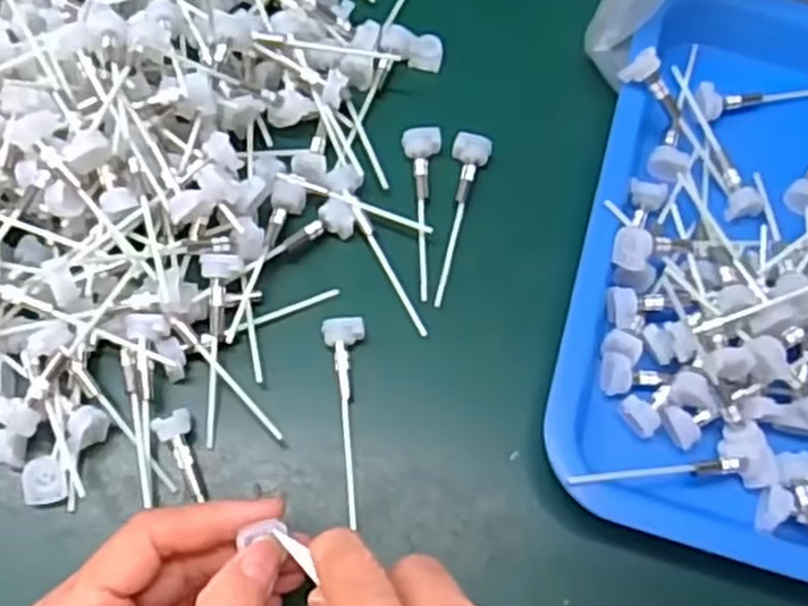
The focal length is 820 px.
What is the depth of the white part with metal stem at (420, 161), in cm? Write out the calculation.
Endpoints: (422, 125), (422, 303)
True span ≈ 8.5 cm
Apparent span = 303 - 125 = 178 px
Depth = focal length * true span / apparent span = 820 * 8.5 / 178 = 39.2 cm
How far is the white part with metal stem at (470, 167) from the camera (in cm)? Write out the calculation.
Endpoints: (475, 133), (440, 307)
True span ≈ 8.5 cm
Apparent span = sqrt((475 - 440)^2 + (307 - 133)^2) = 177 px
Depth = focal length * true span / apparent span = 820 * 8.5 / 177 = 39.4 cm
